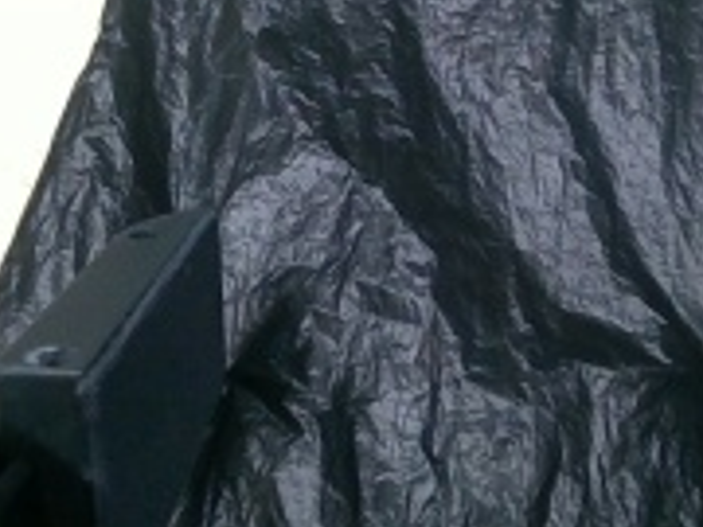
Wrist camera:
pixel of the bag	(521,181)
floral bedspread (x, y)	Not in this picture
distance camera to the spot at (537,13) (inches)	5.1
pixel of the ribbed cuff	Not in this picture
